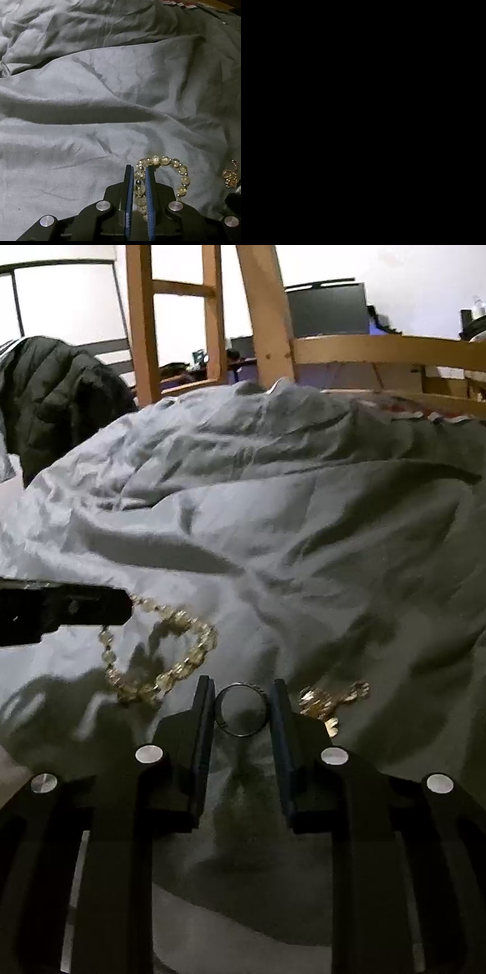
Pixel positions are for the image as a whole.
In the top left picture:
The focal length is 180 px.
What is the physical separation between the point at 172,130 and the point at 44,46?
0.191 metres

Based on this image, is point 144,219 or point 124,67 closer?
point 144,219

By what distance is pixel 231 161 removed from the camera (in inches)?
6.64

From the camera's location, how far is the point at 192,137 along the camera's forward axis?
16.9cm

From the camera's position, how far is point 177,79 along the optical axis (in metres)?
0.214

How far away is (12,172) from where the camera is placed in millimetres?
137

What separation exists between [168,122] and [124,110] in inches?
1.83

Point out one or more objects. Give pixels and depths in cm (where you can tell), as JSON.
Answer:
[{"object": "grey duvet", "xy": [83, 98], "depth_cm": 16.4}, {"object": "yellow beaded bracelet", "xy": [181, 168]}]

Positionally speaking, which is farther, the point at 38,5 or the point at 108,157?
the point at 38,5

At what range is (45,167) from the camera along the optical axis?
5.63 inches

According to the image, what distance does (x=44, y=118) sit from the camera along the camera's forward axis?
0.168m

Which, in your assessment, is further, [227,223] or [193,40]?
[193,40]

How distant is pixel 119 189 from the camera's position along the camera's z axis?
95 millimetres

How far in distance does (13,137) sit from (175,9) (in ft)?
1.300

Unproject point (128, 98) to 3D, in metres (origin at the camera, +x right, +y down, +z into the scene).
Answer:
(0.008, -0.022, 0.181)

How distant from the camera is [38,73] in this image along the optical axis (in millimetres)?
202

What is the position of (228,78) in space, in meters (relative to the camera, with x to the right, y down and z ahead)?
(0.169, -0.070, 0.243)

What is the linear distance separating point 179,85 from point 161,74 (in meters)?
0.026
